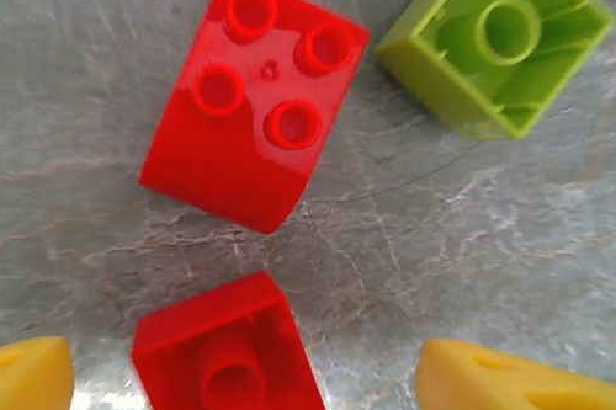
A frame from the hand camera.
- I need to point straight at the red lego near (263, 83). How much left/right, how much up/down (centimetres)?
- 0.4cm to the right, 4.8cm up
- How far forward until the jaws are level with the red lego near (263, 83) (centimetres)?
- approximately 2.4cm
